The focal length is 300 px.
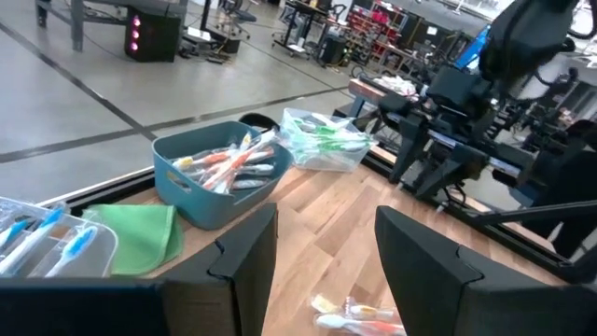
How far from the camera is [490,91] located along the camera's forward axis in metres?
0.31

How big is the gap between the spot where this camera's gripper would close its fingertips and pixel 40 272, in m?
0.25

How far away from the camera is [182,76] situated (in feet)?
10.50

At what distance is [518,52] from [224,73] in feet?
12.49

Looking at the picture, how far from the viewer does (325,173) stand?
26.92 inches

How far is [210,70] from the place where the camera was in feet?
12.01

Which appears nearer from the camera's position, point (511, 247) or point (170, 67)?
point (511, 247)

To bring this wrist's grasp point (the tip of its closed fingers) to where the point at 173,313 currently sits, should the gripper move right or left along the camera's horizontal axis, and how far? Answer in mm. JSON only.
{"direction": "left", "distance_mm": 25}

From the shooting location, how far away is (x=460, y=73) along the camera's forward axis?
1.024ft

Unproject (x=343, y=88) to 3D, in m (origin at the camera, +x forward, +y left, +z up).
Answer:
(5.042, -0.725, 1.372)

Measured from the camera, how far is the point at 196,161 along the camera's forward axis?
442mm

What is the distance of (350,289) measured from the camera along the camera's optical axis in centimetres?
42.4

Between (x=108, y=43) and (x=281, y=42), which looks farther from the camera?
(x=281, y=42)

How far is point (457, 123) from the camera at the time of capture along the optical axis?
0.35 metres

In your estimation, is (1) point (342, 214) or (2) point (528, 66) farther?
(1) point (342, 214)

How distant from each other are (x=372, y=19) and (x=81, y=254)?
5673mm

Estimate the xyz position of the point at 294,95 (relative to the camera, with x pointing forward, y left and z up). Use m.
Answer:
(4.006, 0.080, 0.990)

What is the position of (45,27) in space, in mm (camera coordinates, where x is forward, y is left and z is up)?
(2940, 2506, 1404)

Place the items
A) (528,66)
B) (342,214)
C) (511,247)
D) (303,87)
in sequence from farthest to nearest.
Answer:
(303,87)
(511,247)
(342,214)
(528,66)

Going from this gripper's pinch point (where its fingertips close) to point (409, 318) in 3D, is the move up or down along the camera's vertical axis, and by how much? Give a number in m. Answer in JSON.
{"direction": "down", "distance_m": 0.020}

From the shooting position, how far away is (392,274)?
0.293ft

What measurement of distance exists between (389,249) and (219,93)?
328.1 centimetres

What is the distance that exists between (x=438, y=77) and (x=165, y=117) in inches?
94.79

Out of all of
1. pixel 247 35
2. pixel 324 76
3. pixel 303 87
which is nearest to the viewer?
pixel 303 87

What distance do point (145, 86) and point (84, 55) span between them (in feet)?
2.23

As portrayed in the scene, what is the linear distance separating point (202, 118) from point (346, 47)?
3.76 metres

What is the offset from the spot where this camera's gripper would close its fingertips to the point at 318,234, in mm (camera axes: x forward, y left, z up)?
(389, -20, -87)
